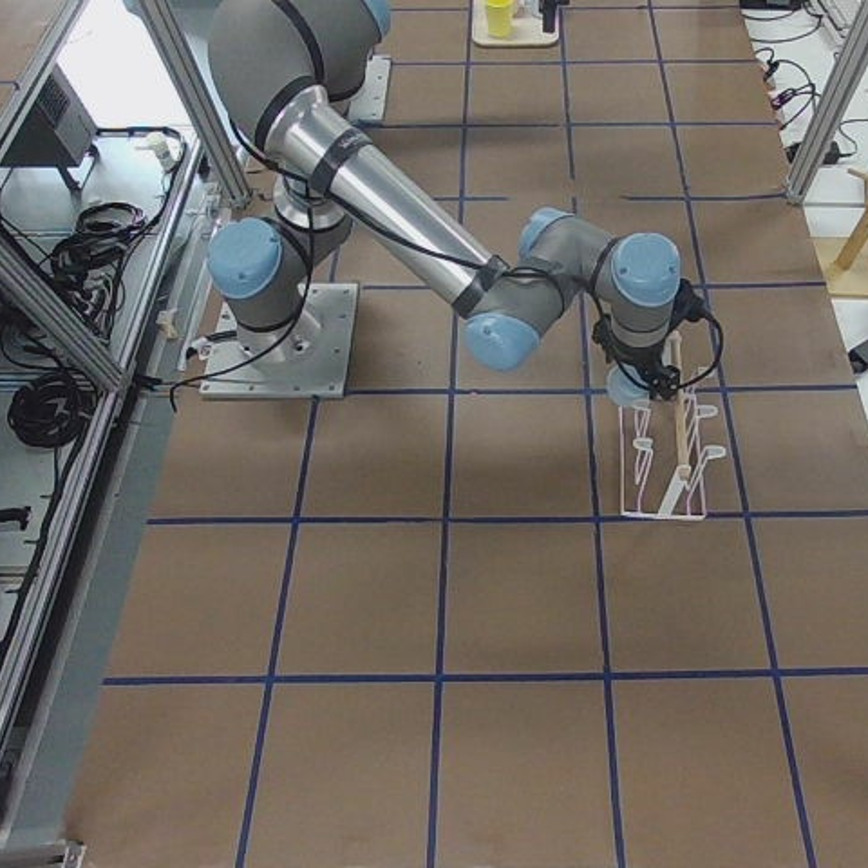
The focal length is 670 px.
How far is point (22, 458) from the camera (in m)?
1.859
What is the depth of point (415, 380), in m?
1.191
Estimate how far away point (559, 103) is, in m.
1.571
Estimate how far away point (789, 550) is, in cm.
103.1
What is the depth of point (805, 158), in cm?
131.9
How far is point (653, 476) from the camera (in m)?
1.090
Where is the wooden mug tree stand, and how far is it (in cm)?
(859, 263), 140.1 cm
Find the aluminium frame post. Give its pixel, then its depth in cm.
(863, 38), 110.4 cm
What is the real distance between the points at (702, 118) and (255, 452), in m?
1.231
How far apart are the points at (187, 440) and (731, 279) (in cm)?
104.1
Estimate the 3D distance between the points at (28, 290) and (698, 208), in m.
1.578
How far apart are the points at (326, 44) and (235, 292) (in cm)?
44.5
